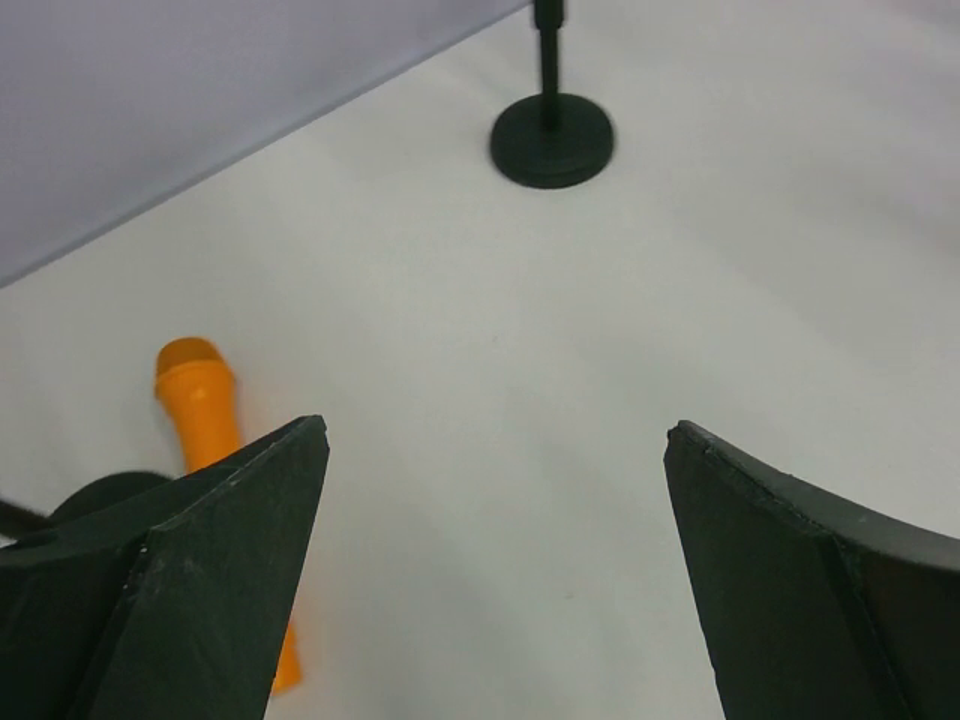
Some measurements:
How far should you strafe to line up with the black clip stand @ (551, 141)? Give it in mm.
right: 49 mm
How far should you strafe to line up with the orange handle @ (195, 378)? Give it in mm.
left: 193 mm
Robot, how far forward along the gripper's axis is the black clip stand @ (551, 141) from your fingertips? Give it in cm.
37.7 cm
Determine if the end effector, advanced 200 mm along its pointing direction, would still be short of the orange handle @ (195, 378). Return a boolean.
false
